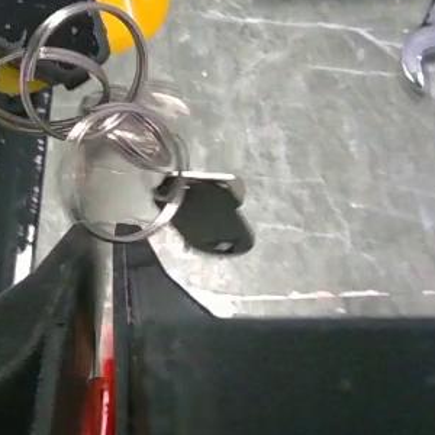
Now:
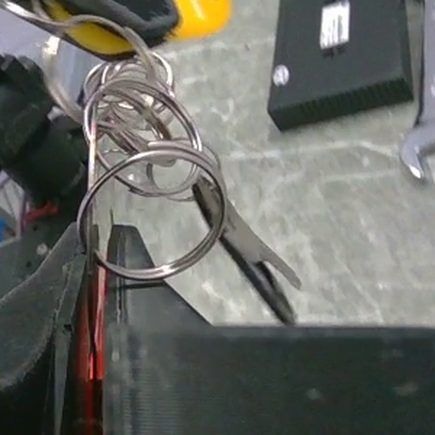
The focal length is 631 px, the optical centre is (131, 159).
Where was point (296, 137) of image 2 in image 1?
[285, 5]
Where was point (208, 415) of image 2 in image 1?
on the gripper
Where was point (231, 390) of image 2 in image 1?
on the gripper
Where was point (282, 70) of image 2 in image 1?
out of view
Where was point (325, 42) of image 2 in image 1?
out of view
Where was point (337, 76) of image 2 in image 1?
out of view
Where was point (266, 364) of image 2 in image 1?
on the gripper
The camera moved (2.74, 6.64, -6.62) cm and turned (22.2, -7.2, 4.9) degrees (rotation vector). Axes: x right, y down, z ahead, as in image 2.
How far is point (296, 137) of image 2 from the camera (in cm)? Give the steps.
In image 1: (285, 5)
Lens distortion: small
Without the rotation = (285, 5) rotated by (-22.2, 7.2, -4.9) degrees = (365, 236)
Parallax in y = 236 − 137 = 99 px
Pixels from centre = 236 − 159 = 77 px
Depth = (focal length × move down − pixels from centre × move ahead) / parallax = (631 × 6.64 − 77 × (-6.62)) / 99 = (4189.84 − (-509.74)) / 99 = 4699.58 / 99 = 47.5 cm
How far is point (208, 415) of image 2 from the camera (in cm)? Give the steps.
In image 1: it moves with the camera, so can't triangulate
Estimated depth ≈ 3.1 cm
